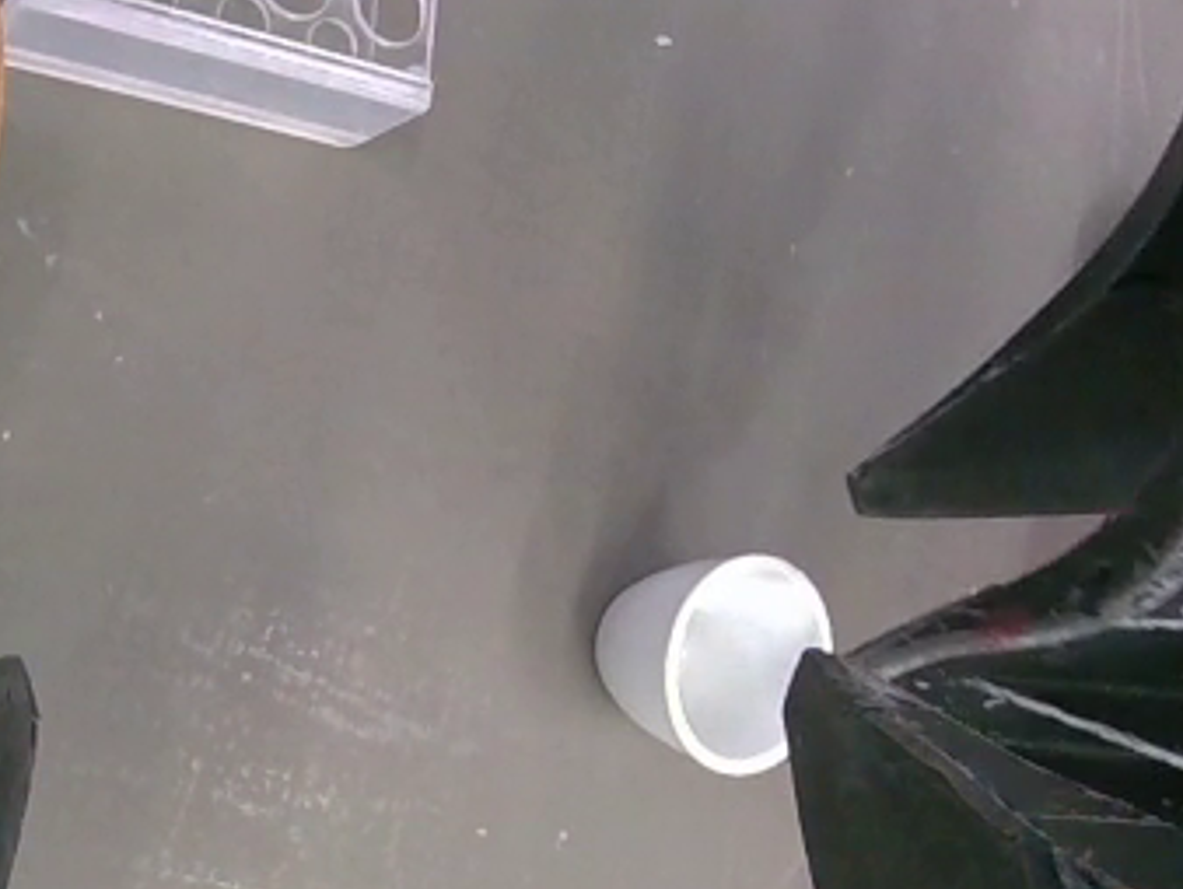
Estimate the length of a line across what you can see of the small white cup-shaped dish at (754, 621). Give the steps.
Physical span ≈ 4.3 cm
Edge pixels: (672, 747), (746, 558)
Span in pixels = √((746 − 672)² + (747 − 558)²) = 203 px
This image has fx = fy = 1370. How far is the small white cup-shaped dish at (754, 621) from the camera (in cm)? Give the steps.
Distance = focal length × physical span ÷ span in pixels = 1370 × 4.3 ÷ 203 = 29.0 cm
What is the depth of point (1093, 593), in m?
0.205
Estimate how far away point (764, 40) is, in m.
0.332
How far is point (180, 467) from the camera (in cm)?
26.8
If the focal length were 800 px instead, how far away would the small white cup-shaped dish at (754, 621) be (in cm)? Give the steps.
Distance = focal length × physical span ÷ span in pixels = 800 × 4.3 ÷ 203 = 16.9 cm
